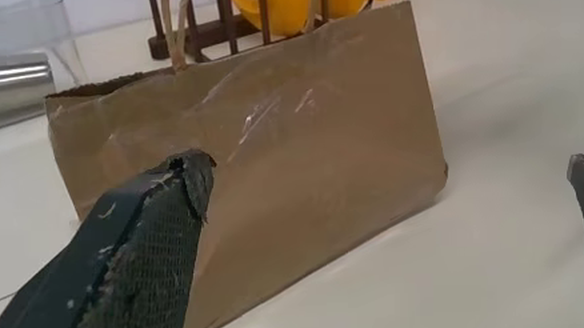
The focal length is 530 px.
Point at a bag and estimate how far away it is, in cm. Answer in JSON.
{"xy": [316, 124], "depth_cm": 28.5}
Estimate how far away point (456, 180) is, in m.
0.371
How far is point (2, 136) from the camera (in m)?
0.435
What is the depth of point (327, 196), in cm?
29.4
